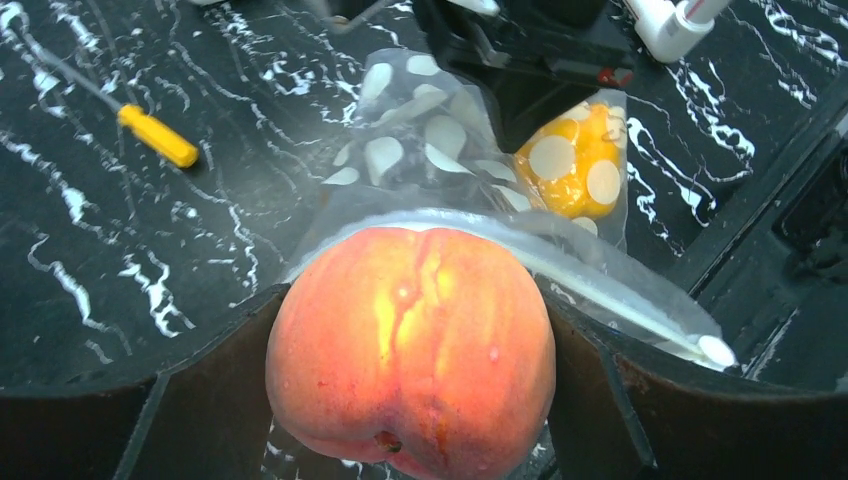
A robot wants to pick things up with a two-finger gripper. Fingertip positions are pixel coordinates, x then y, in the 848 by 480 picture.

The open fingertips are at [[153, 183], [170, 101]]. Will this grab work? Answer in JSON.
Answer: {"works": true}

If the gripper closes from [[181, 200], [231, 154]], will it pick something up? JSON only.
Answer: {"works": false, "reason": "misses"}

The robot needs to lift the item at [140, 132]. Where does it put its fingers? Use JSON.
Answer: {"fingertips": [[143, 158], [179, 122]]}

